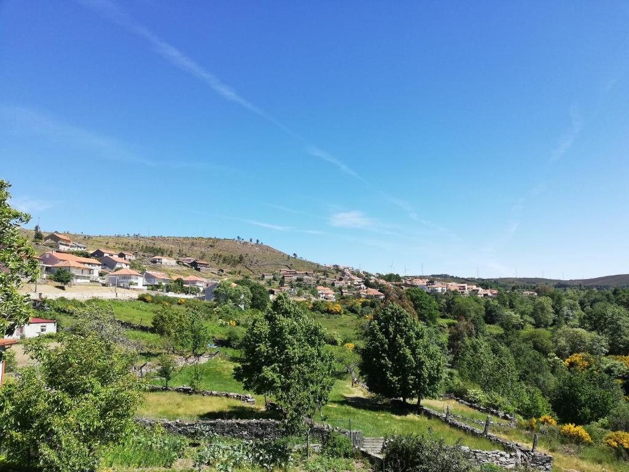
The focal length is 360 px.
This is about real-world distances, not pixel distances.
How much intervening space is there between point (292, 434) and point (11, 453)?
1207 centimetres

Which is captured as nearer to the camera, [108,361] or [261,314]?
[108,361]

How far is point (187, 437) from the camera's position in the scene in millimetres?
19500

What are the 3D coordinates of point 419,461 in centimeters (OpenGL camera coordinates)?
(432, -922, -1468)

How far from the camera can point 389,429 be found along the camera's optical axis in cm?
2483

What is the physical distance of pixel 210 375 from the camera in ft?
124

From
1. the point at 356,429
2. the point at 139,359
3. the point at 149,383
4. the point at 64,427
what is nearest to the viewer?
the point at 64,427

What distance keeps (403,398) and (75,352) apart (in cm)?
2787

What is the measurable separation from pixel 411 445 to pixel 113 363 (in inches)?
494

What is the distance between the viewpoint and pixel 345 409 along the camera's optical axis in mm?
29859

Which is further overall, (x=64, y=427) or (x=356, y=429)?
(x=356, y=429)

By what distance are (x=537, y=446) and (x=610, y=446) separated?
569 centimetres

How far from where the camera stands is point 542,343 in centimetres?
7738

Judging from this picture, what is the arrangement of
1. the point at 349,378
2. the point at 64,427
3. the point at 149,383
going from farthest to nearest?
the point at 349,378 > the point at 149,383 > the point at 64,427

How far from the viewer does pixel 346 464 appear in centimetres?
1723

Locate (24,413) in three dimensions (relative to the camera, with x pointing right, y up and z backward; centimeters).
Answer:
(-837, -511, -1033)

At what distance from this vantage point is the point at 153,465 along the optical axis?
14758 mm

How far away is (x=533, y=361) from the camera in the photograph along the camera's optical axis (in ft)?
200

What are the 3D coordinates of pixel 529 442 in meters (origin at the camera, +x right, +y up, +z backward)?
(14.46, -13.88, -24.06)

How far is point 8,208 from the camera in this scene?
397 inches

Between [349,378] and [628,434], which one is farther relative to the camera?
[349,378]

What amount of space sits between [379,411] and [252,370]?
13807 millimetres

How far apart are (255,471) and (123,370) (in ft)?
23.6
